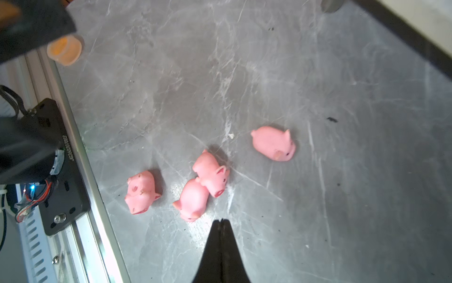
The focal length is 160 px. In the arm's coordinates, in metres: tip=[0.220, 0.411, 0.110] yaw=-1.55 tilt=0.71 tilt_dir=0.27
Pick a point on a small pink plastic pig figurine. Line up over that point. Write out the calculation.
Small pink plastic pig figurine: pixel (272, 140)
Going straight down, the gripper lands at: (236, 201)
Gap right in the image ≈ 0.042 m
Gap up in the image ≈ 0.060 m
Image right, in the arm's axes = (cos(yaw), sin(yaw)) = (cos(-1.55), sin(-1.55)) = (0.021, -1.000)
Image up, in the arm's axes = (-sin(yaw), cos(yaw)) = (1.000, 0.021)
Move = gap right * image right + gap up * image up = 0.042 * (0.021, -1.000) + 0.060 * (1.000, 0.021) = (0.061, -0.041) m
New position = tip + move = (0.220, 0.411) + (0.061, -0.041) = (0.281, 0.370) m
Length of the move = sqrt(0.061^2 + (-0.041)^2) = 0.073 m
Lined up to begin with (within 0.02 m)? 0.073 >= 0.02, so no
